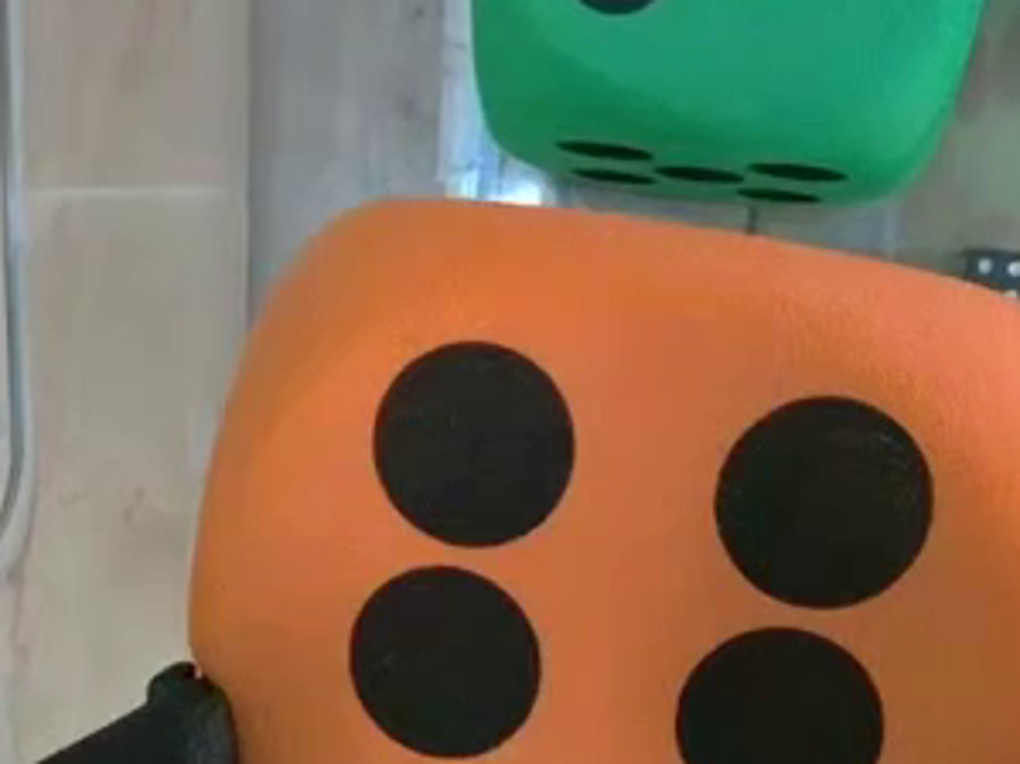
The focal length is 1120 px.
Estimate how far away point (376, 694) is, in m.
0.10
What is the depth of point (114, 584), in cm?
28.4
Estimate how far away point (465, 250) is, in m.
0.09
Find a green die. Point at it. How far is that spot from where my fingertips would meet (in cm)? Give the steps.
Where the fingertips would meet: pixel (649, 740), depth ≈ 10.9 cm
Green die: pixel (707, 66), depth ≈ 16.5 cm
Ahead = object depth - fingertip depth = 16.5 - 10.9 = 5.6 cm
Right of the fingertips ≈ 1.4 cm
Down from the fingertips ≈ -9.0 cm
Distance = sqrt(ahead^2 + right^2 + down^2) = sqrt(5.6^2 + 1.4^2 + (-9.0)^2) = 10.7 cm
